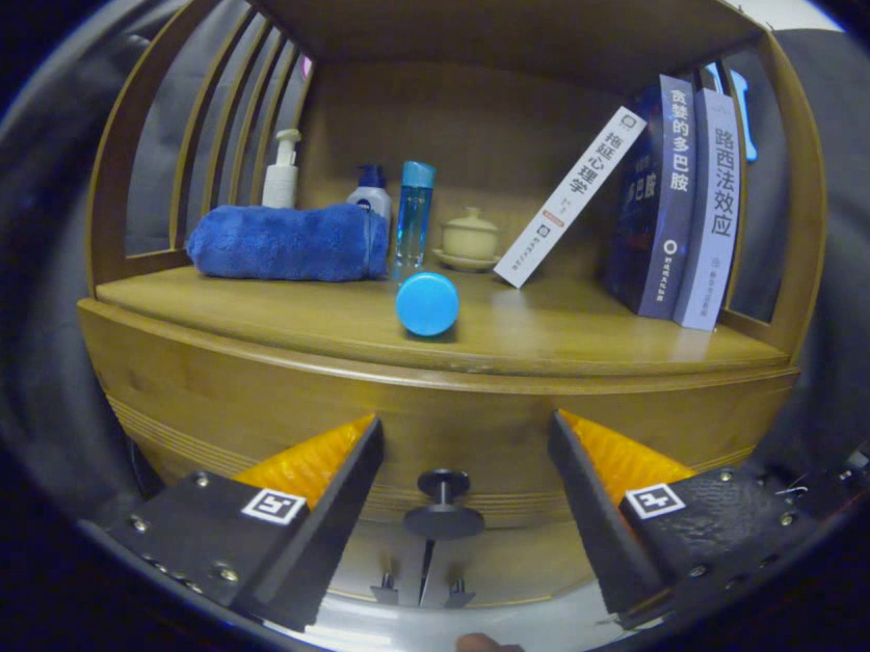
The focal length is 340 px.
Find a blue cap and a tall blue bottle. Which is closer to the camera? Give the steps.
Blue cap: at (429, 297), depth ≈ 16.4 cm
Tall blue bottle: at (415, 183), depth ≈ 37.5 cm
Depths: 16.4 < 37.5
Answer: blue cap
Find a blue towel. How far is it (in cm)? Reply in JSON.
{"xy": [254, 240], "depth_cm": 21.6}
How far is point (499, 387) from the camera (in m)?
0.144
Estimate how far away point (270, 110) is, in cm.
32.4
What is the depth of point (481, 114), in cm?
43.7
